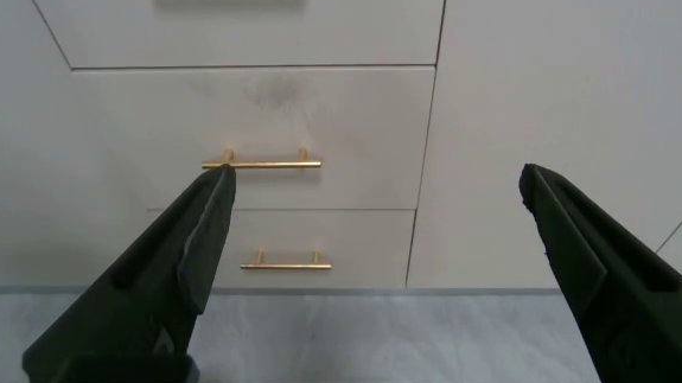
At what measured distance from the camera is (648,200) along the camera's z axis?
1.831 feet

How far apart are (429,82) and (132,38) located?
31.7cm

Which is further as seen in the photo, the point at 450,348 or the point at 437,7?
the point at 450,348

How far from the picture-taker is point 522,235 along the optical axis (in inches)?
24.63

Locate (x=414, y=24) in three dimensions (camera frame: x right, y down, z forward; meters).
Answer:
(0.074, -0.168, 0.382)

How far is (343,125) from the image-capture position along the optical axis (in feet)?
1.546

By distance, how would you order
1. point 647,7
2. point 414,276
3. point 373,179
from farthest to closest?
point 414,276
point 373,179
point 647,7

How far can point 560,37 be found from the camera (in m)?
0.387

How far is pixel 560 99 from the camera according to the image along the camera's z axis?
1.436 ft

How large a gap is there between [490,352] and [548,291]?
17.2cm

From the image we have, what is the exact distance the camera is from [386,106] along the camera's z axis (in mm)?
450

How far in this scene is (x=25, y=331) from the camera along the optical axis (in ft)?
2.432

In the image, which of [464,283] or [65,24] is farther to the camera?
[464,283]

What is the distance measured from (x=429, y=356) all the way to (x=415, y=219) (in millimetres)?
287

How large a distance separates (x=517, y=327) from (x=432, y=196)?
1.184ft

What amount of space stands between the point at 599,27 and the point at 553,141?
14.7 centimetres

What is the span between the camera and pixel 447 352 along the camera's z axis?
714 mm

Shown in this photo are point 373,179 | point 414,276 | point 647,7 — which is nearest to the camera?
point 647,7

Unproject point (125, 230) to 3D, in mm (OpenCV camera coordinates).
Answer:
(-345, 63, 631)

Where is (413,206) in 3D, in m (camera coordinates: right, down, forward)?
(0.109, 0.023, 0.579)

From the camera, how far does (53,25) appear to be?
0.390 m

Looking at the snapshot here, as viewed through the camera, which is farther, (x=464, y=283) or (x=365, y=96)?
(x=464, y=283)

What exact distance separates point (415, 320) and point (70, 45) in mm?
680
